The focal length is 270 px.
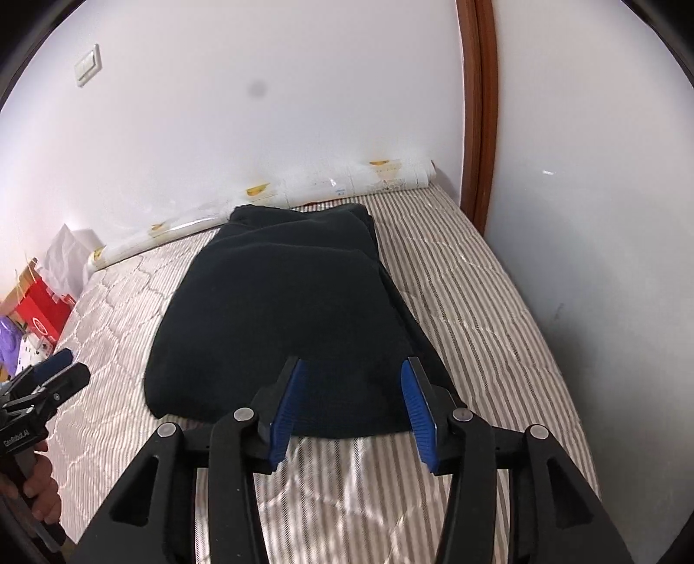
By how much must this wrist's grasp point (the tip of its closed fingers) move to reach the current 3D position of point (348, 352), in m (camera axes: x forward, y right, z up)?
(0.056, -0.001, -0.005)

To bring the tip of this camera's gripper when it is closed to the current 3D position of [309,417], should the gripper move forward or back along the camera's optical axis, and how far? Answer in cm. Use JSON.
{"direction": "forward", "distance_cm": 3.9}

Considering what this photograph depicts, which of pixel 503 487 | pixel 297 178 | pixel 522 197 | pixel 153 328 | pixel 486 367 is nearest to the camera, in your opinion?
pixel 503 487

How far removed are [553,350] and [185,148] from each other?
32.68 inches

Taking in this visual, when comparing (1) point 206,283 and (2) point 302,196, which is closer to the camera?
(1) point 206,283

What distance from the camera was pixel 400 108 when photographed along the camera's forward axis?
0.446 metres

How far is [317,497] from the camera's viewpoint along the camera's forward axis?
0.169m

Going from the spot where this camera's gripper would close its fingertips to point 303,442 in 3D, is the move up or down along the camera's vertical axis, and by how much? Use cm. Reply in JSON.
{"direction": "down", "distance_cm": 9.0}

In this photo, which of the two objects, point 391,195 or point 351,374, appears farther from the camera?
point 391,195

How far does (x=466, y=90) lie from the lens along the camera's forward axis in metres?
0.404

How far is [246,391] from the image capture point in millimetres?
174

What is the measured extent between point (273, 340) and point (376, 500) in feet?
0.494

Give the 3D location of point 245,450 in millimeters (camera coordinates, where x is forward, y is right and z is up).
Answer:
(62, -29, -44)

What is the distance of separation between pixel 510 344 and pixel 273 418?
26.0cm

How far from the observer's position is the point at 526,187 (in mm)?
391

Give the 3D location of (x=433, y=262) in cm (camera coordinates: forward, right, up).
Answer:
(34.3, 11.1, 4.2)

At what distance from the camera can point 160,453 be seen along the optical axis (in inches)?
2.06

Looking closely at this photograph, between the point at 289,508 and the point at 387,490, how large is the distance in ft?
0.267

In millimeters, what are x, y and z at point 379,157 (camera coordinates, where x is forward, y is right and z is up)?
(516, 65, 289)

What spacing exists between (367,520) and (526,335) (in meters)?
0.243

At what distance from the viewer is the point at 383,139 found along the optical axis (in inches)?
19.29

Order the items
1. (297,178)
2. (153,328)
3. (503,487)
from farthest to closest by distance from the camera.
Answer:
(297,178) > (153,328) > (503,487)

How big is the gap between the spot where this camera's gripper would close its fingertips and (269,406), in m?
0.057

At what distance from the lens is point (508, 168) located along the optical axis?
43.3cm

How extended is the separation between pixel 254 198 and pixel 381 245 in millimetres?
277

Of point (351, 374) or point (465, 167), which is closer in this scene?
point (351, 374)

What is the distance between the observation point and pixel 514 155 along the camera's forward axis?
40.1cm
